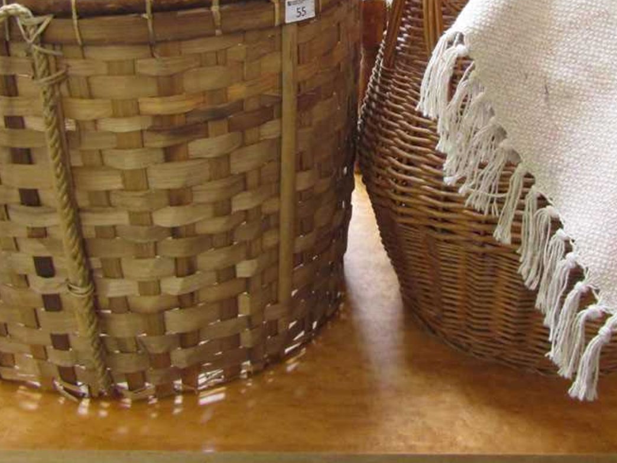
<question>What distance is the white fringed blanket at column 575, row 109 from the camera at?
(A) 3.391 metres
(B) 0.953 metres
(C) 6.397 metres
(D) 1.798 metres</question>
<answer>(B) 0.953 metres</answer>
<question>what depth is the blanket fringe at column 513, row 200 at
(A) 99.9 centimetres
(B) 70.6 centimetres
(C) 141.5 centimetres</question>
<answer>(A) 99.9 centimetres</answer>
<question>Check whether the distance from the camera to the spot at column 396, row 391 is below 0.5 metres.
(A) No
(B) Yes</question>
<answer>(A) No</answer>
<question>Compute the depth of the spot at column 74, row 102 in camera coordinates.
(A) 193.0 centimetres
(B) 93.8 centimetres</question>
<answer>(B) 93.8 centimetres</answer>
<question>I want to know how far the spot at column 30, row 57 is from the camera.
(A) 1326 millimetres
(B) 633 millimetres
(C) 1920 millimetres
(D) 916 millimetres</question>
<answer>(D) 916 millimetres</answer>
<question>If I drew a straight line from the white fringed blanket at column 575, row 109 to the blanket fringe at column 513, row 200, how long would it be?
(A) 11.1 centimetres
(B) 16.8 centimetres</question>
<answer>(A) 11.1 centimetres</answer>
